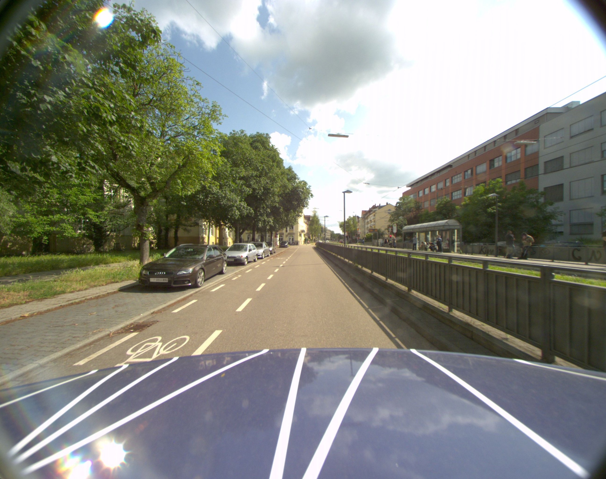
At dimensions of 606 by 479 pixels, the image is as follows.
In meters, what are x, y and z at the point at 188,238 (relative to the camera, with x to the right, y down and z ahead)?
(-21.60, -0.65, 39.59)

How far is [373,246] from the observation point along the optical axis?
4006 cm

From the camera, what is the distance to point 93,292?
677 centimetres

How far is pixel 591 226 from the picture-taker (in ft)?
95.8

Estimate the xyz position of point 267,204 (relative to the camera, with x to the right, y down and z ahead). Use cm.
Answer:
(-377, -382, 2173)

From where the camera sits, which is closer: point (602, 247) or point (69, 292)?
point (69, 292)

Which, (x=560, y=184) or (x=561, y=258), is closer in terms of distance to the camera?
(x=561, y=258)

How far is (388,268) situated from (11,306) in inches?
382

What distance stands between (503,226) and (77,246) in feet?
172

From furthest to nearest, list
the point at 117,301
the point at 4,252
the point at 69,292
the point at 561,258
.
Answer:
1. the point at 4,252
2. the point at 561,258
3. the point at 69,292
4. the point at 117,301

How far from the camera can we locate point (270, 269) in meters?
12.6

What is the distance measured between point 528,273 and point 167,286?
1507cm

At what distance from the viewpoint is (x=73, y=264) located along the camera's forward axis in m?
10.8

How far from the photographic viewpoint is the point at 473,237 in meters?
32.5

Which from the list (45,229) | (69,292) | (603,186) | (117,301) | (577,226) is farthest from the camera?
(577,226)

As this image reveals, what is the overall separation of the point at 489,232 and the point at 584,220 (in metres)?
15.5

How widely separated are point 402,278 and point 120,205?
102ft

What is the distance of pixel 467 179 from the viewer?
51775 mm

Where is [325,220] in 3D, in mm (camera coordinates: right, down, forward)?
(2923, -2905, 28888)

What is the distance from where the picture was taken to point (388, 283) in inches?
243

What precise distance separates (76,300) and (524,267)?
18588 millimetres

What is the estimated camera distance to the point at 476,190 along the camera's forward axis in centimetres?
3137

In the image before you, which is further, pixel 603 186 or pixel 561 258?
pixel 603 186
